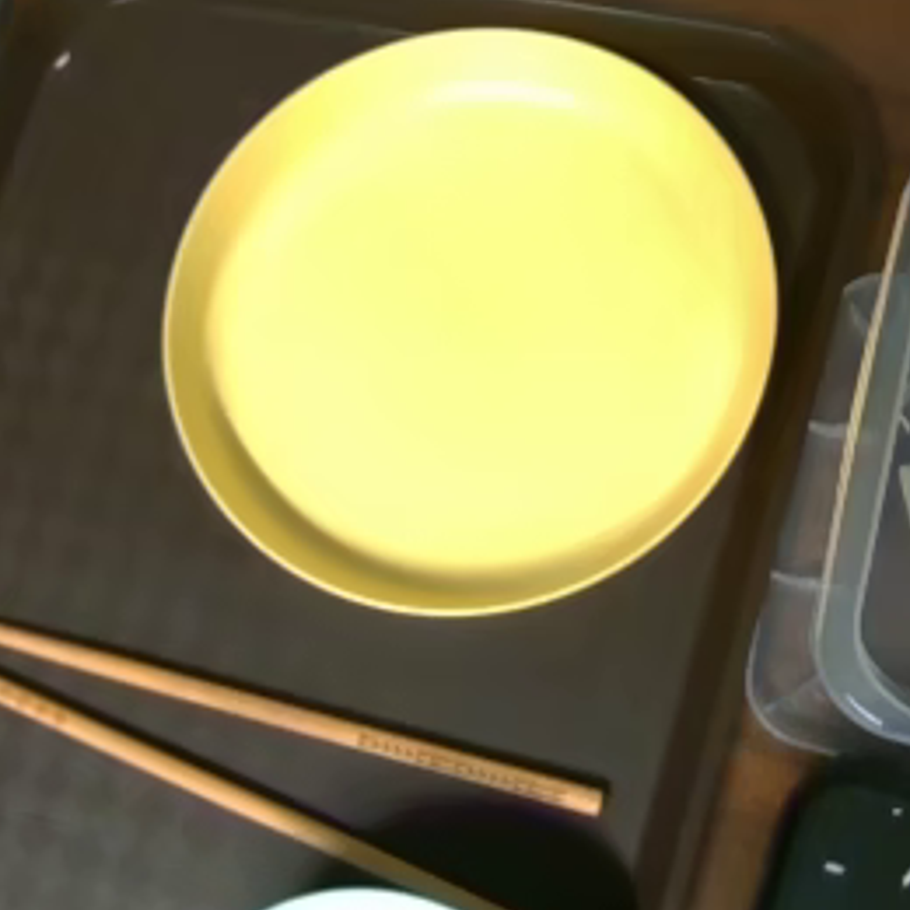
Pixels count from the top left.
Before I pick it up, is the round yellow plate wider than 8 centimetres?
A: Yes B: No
A: Yes
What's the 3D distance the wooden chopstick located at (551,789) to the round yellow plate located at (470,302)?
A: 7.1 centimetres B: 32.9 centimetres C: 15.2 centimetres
C: 15.2 centimetres
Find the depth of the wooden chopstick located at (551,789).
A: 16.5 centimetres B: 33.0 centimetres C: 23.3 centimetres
B: 33.0 centimetres
